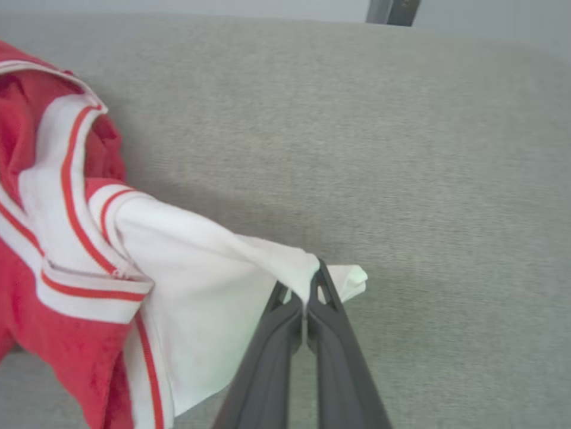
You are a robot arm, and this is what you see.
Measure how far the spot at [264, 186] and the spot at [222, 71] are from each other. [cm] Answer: They're about 11.4 cm apart.
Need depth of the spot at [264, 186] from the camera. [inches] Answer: It's roughly 8.1 in from the lens.
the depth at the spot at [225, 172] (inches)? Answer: About 8.2 in.
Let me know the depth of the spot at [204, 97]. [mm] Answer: About 234 mm from the camera.
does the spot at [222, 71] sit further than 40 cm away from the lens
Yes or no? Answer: no
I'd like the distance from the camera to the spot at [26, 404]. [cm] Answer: 16.6 cm or so.
